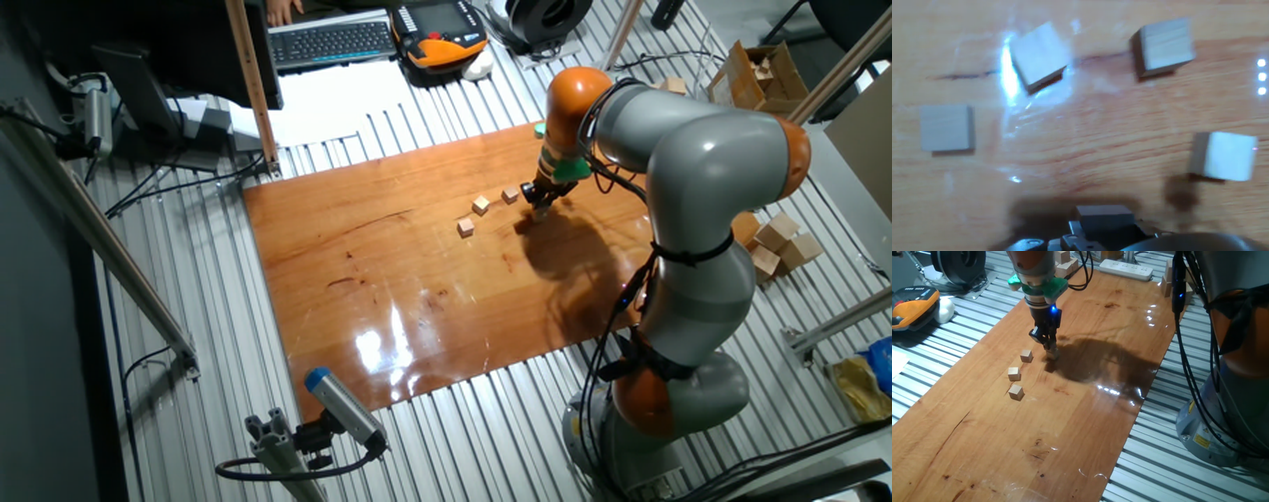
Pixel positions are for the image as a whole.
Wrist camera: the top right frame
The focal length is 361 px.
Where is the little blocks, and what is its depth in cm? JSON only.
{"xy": [947, 128], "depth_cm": 23.1}
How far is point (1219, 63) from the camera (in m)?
0.267
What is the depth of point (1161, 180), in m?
0.270
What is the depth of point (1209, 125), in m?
0.269
